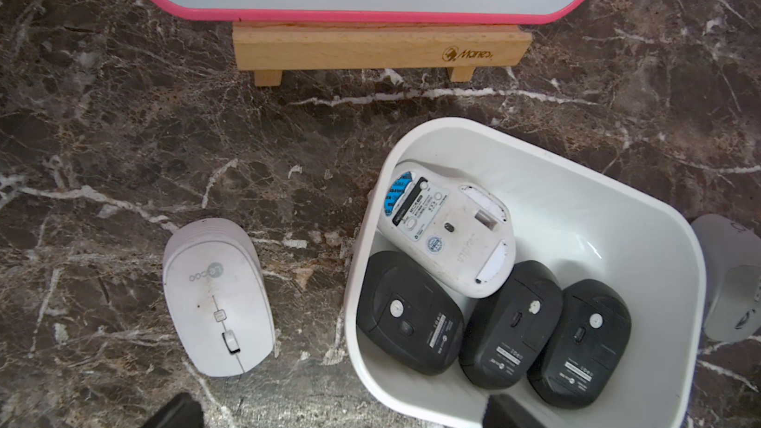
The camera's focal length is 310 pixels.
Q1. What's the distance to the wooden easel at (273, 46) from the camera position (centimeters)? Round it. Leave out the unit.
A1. 18

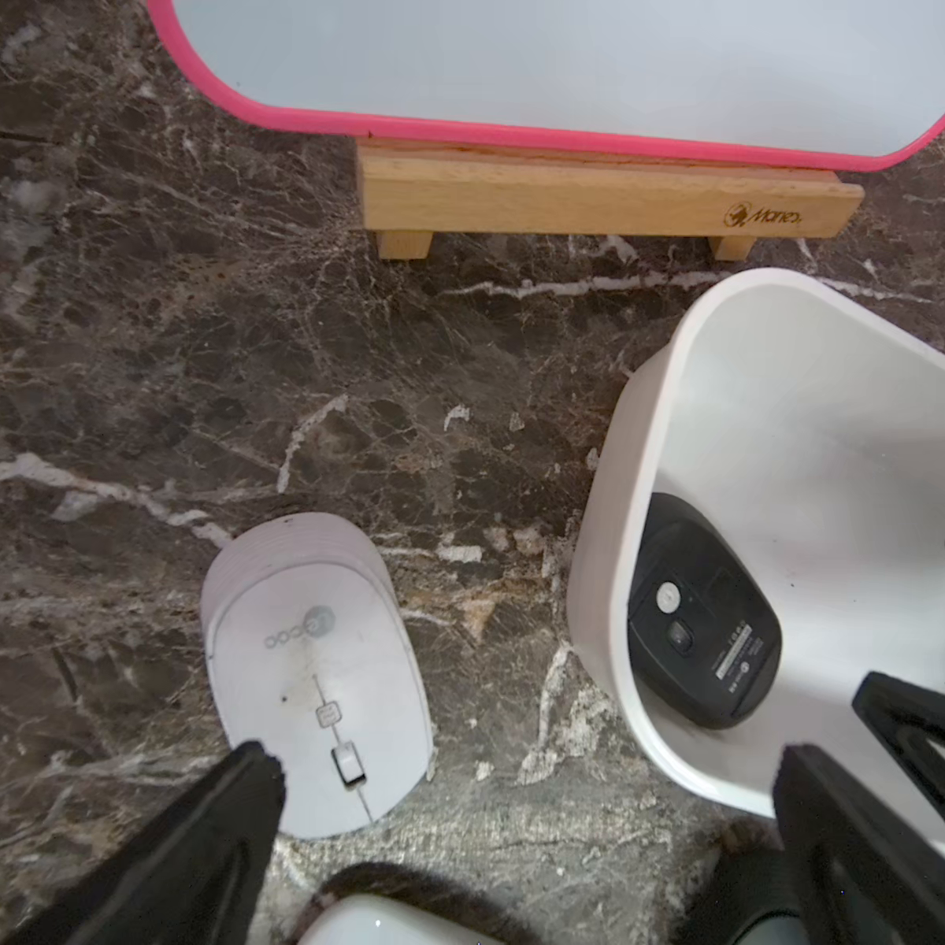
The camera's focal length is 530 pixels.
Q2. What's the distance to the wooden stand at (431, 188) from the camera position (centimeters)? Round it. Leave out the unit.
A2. 16

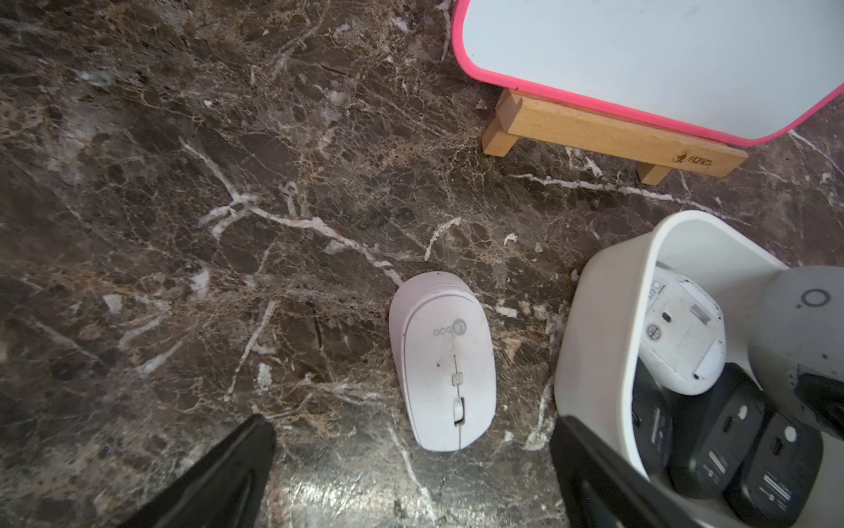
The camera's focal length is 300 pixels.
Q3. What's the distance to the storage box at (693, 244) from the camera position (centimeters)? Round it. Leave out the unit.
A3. 20

